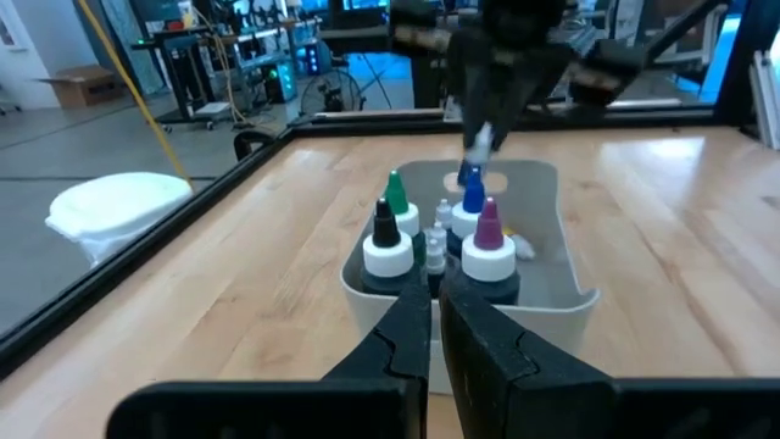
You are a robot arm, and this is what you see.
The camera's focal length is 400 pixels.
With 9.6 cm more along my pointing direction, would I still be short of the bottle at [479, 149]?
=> yes
